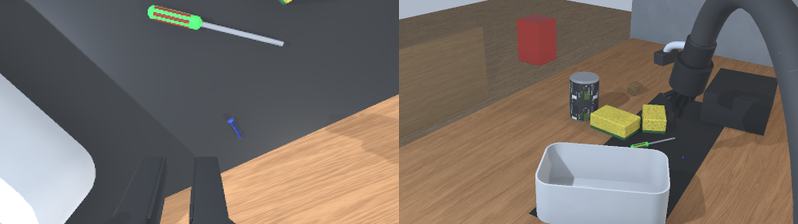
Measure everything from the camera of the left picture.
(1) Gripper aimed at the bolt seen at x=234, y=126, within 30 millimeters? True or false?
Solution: False
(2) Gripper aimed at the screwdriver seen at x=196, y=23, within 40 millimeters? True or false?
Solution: False
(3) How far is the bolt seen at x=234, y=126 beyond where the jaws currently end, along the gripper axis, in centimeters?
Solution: Around 10 centimeters forward.
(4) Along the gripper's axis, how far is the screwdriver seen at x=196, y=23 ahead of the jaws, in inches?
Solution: Something like 5 inches.
